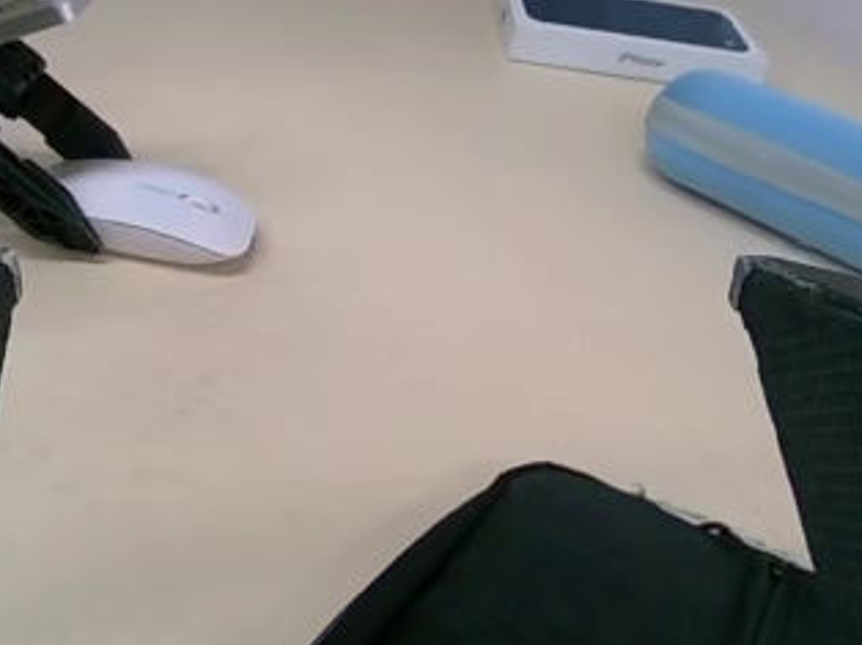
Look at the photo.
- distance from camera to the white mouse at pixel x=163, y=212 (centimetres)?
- Approx. 47.6 centimetres.
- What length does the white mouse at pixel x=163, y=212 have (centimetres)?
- Approx. 7.8 centimetres.
